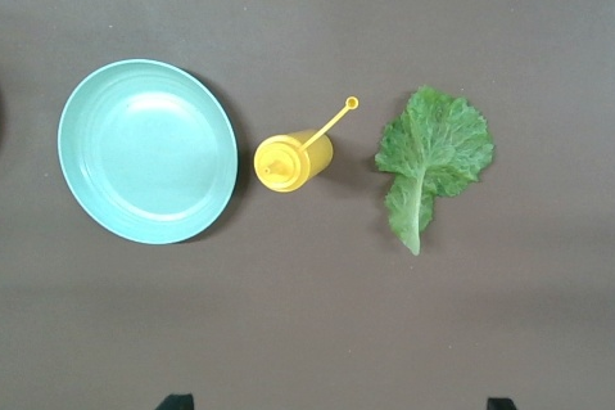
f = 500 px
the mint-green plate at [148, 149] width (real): 8 inches
